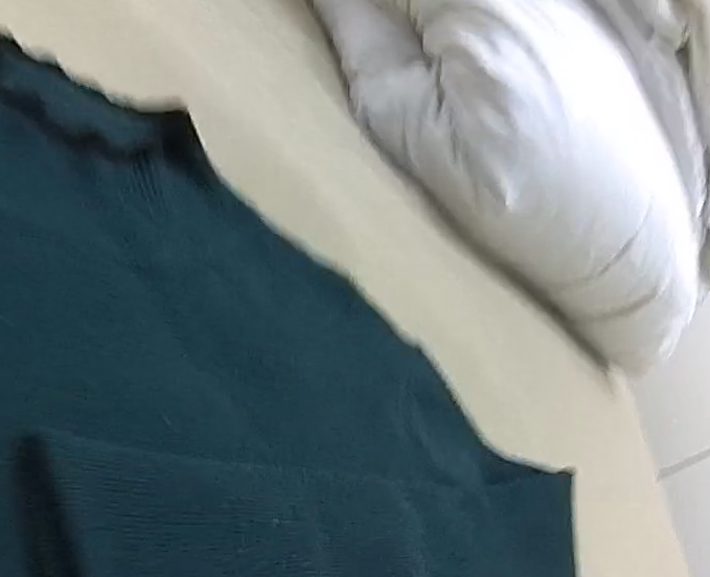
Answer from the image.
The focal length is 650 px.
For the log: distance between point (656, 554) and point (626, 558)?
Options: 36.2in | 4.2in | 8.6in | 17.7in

8.6in

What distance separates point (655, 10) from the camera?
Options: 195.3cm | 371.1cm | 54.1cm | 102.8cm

54.1cm

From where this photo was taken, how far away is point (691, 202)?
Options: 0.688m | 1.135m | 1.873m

0.688m

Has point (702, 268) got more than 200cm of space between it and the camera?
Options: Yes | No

No

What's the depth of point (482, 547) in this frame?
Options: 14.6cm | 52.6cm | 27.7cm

27.7cm

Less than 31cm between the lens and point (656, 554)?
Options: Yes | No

No

